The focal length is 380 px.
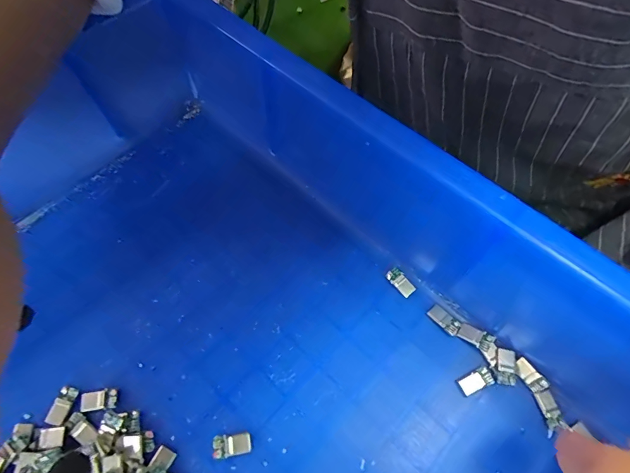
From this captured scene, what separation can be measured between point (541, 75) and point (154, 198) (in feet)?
0.668

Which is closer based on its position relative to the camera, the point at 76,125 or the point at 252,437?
the point at 252,437

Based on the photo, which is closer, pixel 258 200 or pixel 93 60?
pixel 93 60

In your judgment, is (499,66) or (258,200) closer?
(499,66)

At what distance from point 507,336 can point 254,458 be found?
12.5 cm

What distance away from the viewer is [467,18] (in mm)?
165

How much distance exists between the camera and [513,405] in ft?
0.557

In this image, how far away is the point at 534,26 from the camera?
14.9 cm

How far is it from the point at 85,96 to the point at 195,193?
2.82 inches

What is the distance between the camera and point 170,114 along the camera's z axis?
241 mm

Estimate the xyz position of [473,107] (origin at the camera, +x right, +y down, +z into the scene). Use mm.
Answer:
(87, -71, 211)

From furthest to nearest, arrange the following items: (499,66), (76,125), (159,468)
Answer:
(76,125)
(499,66)
(159,468)

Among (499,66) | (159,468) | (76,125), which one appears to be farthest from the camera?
(76,125)

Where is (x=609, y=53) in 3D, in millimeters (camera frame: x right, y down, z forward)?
(108, -67, 141)

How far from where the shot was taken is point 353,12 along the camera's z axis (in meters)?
0.201

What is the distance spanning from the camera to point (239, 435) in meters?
0.162

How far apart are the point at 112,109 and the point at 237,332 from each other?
14.0cm

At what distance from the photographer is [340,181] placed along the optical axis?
21.1 centimetres

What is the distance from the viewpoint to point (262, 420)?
167 millimetres

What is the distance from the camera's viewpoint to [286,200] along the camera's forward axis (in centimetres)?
22.0

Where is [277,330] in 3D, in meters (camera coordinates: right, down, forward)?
(-0.018, 0.045, 0.184)

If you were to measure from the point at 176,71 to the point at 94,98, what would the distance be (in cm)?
4.9

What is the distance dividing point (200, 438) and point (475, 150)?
21.5 cm
